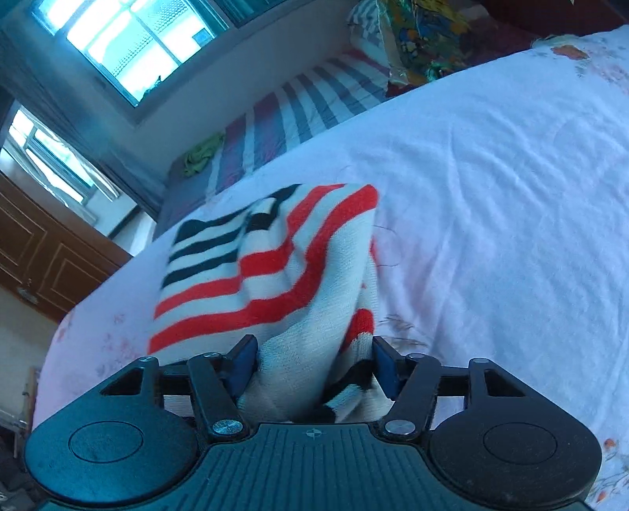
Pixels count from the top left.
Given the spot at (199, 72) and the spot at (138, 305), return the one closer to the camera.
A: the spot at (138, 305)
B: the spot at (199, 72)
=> A
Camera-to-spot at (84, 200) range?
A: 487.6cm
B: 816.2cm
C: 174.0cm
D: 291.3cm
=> D
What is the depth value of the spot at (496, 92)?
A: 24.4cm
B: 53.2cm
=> A
